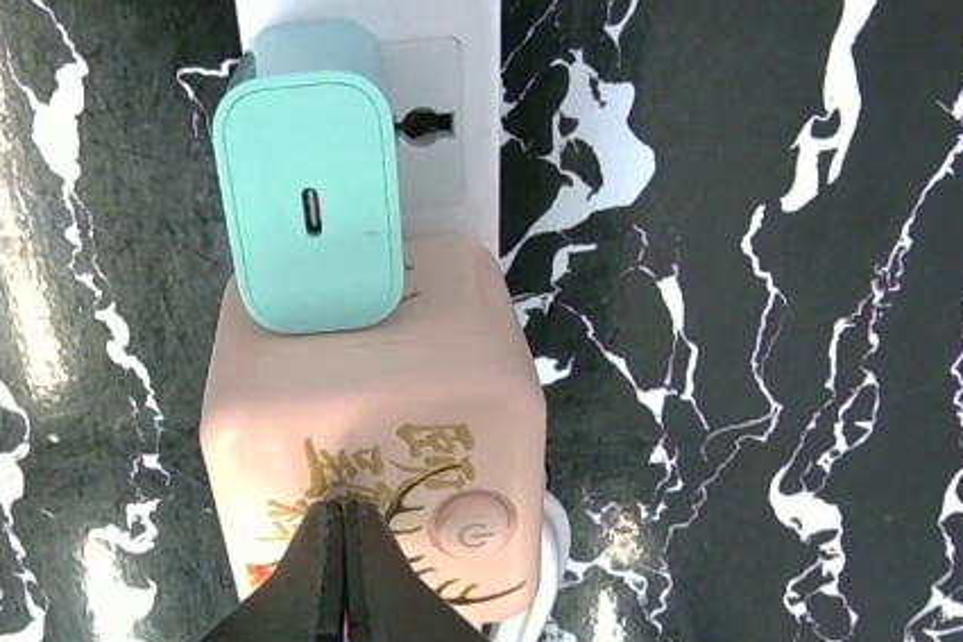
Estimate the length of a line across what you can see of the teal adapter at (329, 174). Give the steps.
Physical span: about 2.7 cm
Endpoints: (222, 188), (395, 167)
Span in pixels = sqrt((395 - 222)^2 + (188 - 167)^2) = 174 px
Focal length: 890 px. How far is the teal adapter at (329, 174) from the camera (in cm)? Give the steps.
Depth = focal length * physical span / span in pixels = 890 * 2.7 / 174 = 13.8 cm
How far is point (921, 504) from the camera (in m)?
0.273
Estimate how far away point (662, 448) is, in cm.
25.9
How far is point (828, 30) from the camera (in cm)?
19.4
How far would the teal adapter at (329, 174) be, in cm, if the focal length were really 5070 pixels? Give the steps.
Depth = focal length * physical span / span in pixels = 5070 * 2.7 / 174 = 78.7 cm
